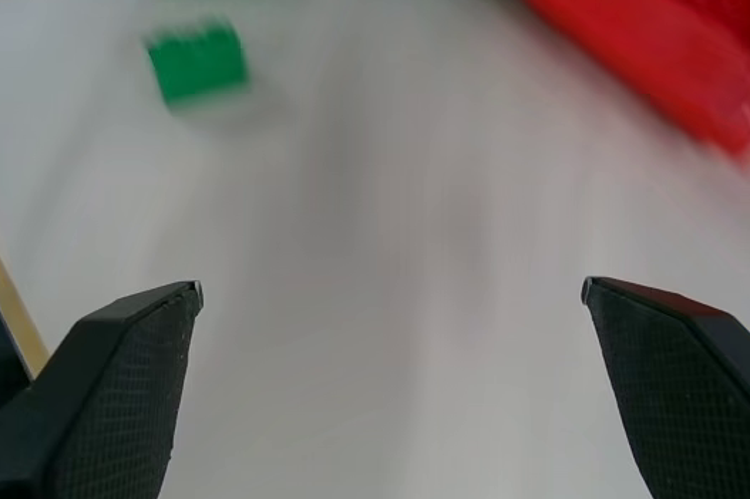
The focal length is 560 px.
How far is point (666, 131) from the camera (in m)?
0.207
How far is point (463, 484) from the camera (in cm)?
14.6
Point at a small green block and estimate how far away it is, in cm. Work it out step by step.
Location: (198, 61)
Edges: (156, 71), (240, 50)
Size in pixels = √((240 − 156)² + (71 − 50)²) = 87 px
True size ≈ 2.9 cm
Distance = focal length × true size ÷ size in pixels = 560 × 2.9 ÷ 87 = 18.7 cm
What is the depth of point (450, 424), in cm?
15.4
